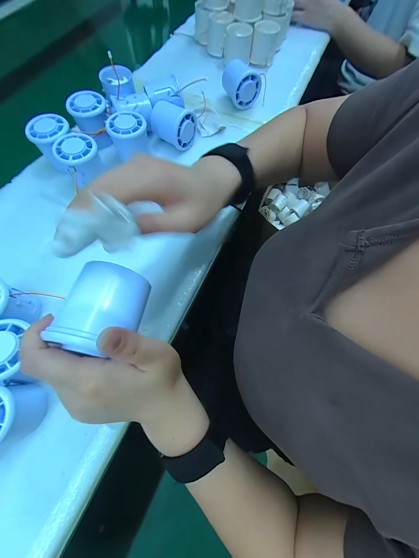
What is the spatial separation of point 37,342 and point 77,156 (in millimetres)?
269

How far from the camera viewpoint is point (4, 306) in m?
0.22

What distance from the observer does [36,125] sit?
30.6cm

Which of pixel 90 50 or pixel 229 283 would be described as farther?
pixel 90 50

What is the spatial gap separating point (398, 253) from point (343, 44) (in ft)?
2.71

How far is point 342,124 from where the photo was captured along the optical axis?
196 millimetres

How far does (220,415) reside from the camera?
1.574 feet

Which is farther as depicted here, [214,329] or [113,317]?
[214,329]

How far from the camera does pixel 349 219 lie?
0.15 meters

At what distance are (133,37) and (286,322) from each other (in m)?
1.56

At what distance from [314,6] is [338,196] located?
71.1cm

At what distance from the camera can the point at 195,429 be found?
0.545ft

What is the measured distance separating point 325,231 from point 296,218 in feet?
2.40

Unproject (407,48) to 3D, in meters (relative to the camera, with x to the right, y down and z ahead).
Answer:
(0.490, -0.574, 0.545)

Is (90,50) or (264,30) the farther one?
(90,50)

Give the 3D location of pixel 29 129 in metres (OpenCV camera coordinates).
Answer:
(-0.248, -0.206, 0.303)

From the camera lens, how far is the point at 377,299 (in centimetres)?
12.9

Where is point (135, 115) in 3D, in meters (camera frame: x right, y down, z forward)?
(-0.108, -0.240, 0.321)

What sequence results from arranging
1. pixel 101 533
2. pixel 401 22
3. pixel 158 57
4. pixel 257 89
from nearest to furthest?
1. pixel 257 89
2. pixel 158 57
3. pixel 401 22
4. pixel 101 533

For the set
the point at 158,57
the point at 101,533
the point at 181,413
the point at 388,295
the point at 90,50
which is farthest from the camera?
the point at 90,50

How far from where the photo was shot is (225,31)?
44.3 cm

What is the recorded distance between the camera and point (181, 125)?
1.111 ft

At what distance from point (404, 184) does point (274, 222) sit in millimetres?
796
